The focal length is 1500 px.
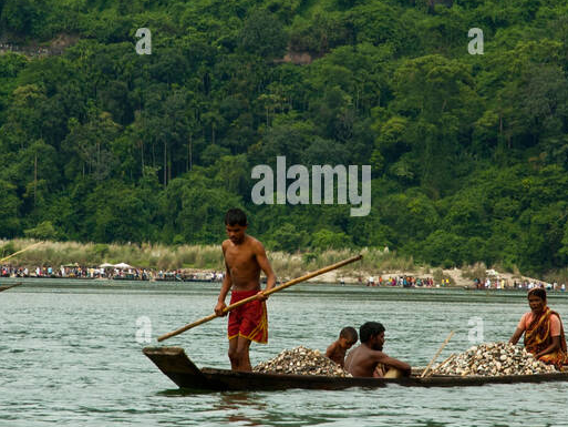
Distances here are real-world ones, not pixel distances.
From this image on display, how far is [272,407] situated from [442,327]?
28.6 m

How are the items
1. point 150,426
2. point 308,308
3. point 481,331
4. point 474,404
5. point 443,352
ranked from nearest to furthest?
point 150,426 → point 474,404 → point 443,352 → point 481,331 → point 308,308

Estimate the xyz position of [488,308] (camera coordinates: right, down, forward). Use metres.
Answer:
(9.45, 4.40, 69.21)

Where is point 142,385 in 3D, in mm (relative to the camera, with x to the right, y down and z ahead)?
(-2648, 3209, 28128)

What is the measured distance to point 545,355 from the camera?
27550 millimetres

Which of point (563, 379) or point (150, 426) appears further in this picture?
point (563, 379)

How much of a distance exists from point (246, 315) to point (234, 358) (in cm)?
76

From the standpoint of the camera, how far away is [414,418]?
23.1 metres

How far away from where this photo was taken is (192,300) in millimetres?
72470

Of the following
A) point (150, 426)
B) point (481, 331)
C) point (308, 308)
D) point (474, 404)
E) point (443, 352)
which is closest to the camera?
point (150, 426)

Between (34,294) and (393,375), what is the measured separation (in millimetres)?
56826

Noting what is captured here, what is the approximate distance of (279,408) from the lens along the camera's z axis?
23754 millimetres

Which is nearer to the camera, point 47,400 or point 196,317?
point 47,400

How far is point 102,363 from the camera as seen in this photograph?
111 feet

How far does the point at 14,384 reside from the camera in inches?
1117

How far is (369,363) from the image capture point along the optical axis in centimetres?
2457

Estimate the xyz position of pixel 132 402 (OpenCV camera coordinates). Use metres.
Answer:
(-2.53, 3.14, 25.06)

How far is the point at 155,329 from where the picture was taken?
4853 cm

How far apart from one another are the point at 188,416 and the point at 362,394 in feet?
13.9

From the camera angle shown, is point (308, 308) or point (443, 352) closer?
point (443, 352)

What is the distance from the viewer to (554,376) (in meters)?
26.8

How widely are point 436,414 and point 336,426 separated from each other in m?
2.66

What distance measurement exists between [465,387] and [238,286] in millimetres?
6260
